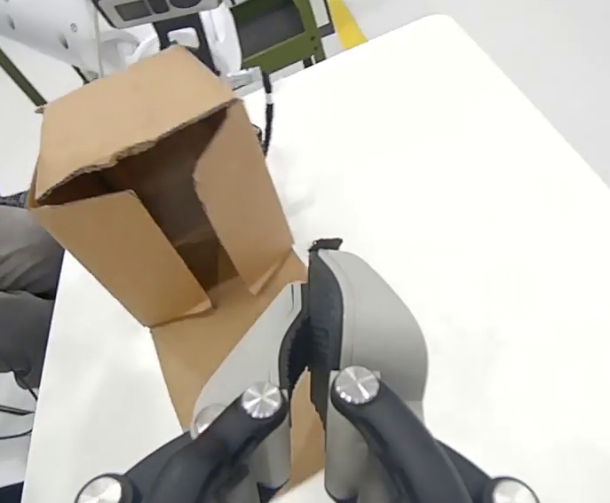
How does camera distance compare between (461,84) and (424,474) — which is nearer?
(424,474)

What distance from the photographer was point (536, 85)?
1.349 m

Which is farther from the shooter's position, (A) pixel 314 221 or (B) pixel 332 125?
(B) pixel 332 125

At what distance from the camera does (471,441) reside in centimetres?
28.4

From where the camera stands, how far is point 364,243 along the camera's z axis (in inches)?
16.35

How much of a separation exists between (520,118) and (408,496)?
0.458m

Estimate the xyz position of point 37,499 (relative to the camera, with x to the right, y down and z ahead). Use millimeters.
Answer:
(-255, 233, 381)

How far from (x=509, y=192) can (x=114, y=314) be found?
1.426 ft

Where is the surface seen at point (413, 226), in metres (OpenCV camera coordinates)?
(0.100, -0.024, 0.408)

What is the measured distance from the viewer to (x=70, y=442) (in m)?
0.406

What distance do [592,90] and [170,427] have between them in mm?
1492

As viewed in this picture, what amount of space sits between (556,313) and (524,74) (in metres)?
1.361

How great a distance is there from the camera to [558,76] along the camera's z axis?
4.397 feet

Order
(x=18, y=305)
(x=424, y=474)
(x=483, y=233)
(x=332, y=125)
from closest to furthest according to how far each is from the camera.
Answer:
(x=424, y=474) → (x=483, y=233) → (x=332, y=125) → (x=18, y=305)

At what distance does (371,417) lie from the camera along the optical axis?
76 mm

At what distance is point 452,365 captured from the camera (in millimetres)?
320

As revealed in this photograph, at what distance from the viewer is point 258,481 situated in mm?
81
